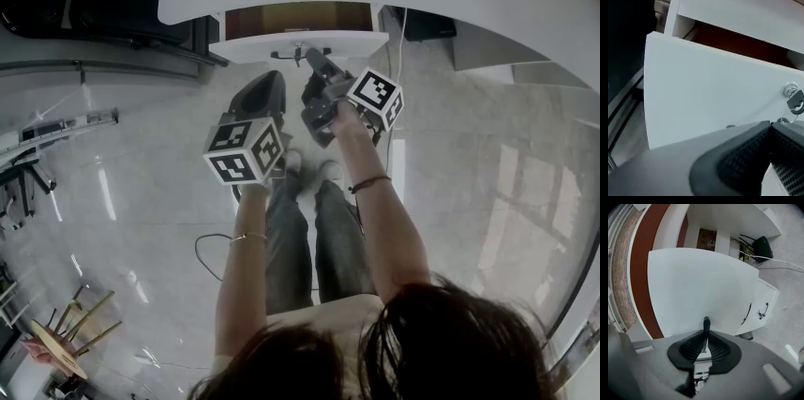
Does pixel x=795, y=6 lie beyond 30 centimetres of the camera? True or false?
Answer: False
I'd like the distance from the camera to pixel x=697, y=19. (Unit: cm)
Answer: About 19.3 centimetres
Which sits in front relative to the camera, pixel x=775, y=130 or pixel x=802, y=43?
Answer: Pixel x=775, y=130
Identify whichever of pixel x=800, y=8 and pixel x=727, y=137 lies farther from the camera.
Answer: Pixel x=800, y=8
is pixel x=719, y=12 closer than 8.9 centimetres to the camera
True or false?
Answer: False
